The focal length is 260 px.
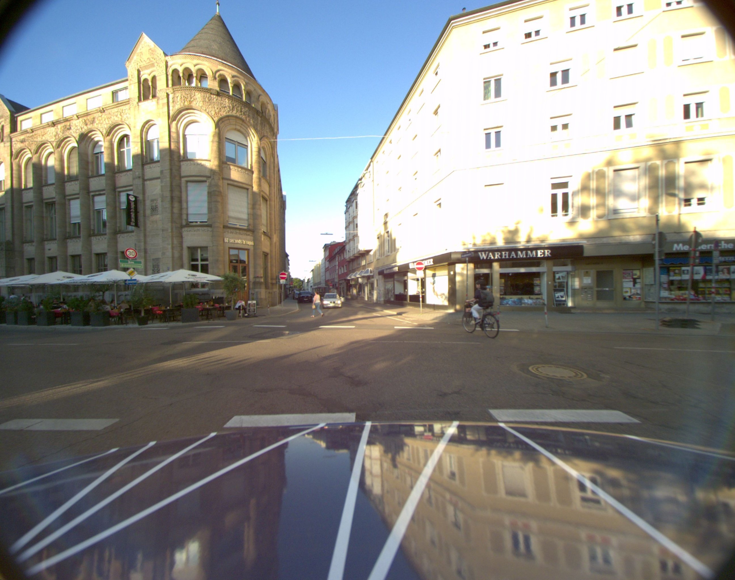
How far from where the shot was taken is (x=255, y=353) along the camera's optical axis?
6780 mm

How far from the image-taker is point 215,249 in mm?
21081

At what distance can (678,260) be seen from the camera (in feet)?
41.2

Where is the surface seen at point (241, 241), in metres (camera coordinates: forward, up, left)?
(22.47, 4.47, 11.12)

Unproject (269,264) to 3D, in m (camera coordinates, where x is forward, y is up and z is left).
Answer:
(26.39, 2.93, 10.15)

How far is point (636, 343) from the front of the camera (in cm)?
738

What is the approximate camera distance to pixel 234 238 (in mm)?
22134

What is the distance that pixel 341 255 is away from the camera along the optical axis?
2106 inches

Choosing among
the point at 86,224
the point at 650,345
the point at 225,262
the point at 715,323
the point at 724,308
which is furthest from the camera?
the point at 86,224

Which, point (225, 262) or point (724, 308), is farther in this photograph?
point (225, 262)

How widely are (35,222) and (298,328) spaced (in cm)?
3687

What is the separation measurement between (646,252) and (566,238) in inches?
131

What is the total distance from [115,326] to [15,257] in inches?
1038

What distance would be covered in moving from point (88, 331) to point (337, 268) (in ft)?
153

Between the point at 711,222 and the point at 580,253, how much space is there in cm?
580

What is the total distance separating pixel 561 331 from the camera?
971 cm

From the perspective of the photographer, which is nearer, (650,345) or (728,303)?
(650,345)

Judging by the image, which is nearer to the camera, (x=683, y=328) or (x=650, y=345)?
(x=650, y=345)

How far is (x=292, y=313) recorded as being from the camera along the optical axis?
66.5 feet

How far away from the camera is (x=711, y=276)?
40.7 feet

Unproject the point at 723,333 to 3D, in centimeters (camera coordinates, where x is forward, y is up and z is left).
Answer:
(886, -139, -1218)

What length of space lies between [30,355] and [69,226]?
89.4 ft

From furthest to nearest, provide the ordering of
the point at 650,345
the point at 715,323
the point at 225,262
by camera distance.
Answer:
the point at 225,262 → the point at 715,323 → the point at 650,345
